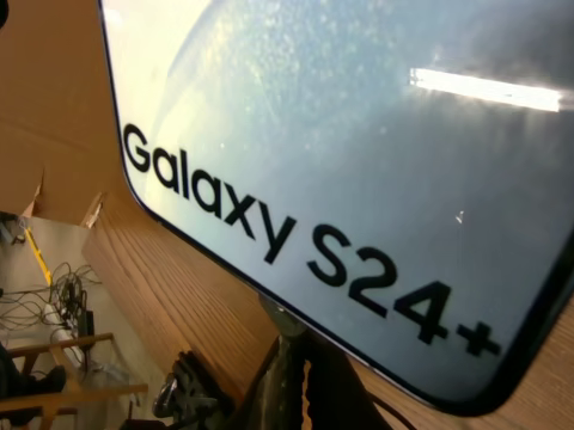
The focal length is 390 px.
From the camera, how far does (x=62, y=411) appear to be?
212.6cm

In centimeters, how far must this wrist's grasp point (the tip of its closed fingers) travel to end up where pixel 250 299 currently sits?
41.4

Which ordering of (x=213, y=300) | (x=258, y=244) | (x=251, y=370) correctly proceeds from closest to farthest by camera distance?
(x=258, y=244) → (x=251, y=370) → (x=213, y=300)

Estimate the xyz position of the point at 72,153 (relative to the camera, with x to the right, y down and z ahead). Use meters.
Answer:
(-0.390, -0.113, 0.736)

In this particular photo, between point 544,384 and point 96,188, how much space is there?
0.786 m

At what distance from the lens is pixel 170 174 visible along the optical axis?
6.6cm

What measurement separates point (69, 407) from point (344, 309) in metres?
2.630

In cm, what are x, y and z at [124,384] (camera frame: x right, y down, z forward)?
(-83.2, 87.5, 206.6)

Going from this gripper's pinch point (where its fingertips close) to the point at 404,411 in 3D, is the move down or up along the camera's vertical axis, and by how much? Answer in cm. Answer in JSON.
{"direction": "down", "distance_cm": 14.7}

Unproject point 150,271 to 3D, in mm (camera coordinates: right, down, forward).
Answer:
(-222, 93, 651)

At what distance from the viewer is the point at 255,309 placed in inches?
19.29

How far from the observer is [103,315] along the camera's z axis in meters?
2.379

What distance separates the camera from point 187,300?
22.71 inches

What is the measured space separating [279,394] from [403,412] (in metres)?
0.340

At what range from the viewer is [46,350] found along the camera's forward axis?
2.074 meters

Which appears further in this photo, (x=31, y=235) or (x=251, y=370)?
(x=31, y=235)

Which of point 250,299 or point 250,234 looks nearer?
point 250,234

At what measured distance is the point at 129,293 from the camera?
0.676 m

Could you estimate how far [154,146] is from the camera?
66mm

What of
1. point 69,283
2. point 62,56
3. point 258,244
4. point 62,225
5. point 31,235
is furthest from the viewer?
point 31,235

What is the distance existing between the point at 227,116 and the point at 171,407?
0.477 metres

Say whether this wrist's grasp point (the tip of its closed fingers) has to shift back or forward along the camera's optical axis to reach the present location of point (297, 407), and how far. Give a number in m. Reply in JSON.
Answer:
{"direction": "back", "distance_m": 0.032}

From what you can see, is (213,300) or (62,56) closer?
(213,300)

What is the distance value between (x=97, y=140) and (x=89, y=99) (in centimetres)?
7.6

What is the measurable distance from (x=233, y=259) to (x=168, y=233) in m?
0.611

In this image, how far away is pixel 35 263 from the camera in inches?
123.61

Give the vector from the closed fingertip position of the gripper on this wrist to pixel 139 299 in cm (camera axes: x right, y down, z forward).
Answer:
(-24.7, 10.4, 55.9)
